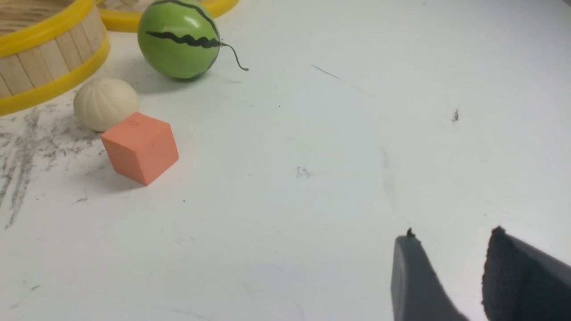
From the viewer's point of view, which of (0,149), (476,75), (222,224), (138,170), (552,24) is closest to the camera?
(222,224)

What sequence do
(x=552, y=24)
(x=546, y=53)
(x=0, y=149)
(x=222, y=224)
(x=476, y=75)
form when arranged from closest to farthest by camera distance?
(x=222, y=224), (x=0, y=149), (x=476, y=75), (x=546, y=53), (x=552, y=24)

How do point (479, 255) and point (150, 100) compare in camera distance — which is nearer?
point (479, 255)

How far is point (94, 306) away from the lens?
0.758 ft

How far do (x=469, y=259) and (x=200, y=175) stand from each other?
193mm

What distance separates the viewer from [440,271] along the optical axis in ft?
0.782

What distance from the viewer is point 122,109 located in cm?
33.8

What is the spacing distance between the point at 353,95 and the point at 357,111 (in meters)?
0.026

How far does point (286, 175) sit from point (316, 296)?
10.1cm

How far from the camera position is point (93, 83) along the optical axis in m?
0.335

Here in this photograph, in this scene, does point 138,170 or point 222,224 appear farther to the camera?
point 138,170

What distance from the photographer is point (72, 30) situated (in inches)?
15.20

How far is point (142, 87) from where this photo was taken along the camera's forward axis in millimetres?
401

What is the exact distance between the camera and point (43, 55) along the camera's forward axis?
36.7cm

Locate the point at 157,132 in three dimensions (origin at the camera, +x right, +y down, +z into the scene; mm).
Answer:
(-98, -26, 292)

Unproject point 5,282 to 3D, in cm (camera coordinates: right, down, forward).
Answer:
(-17.5, 6.9, 24.4)

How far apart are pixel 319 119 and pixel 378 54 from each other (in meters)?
0.131

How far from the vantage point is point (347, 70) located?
0.411 m

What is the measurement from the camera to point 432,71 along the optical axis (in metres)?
0.401

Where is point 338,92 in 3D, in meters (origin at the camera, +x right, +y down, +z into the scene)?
(0.042, -0.071, 0.380)

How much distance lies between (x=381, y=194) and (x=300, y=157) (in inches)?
2.76

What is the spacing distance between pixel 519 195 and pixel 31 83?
41.6cm
